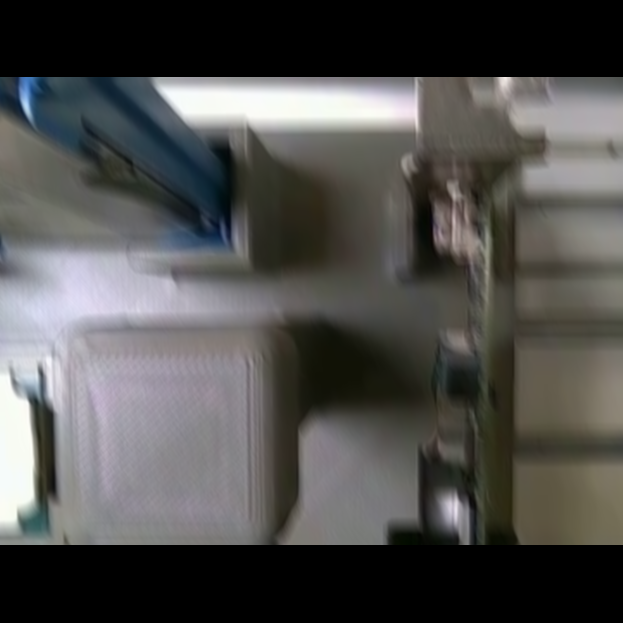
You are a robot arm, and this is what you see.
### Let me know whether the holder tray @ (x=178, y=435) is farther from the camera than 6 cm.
yep

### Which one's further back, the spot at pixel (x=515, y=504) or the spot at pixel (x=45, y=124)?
the spot at pixel (x=515, y=504)

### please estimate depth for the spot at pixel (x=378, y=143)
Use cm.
around 22.0 cm

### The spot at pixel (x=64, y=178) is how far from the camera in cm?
around 13.7 cm

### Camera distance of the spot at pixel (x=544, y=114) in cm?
around 22.3 cm

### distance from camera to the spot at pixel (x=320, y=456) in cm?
around 22.1 cm

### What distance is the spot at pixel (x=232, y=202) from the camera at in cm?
around 18.7 cm

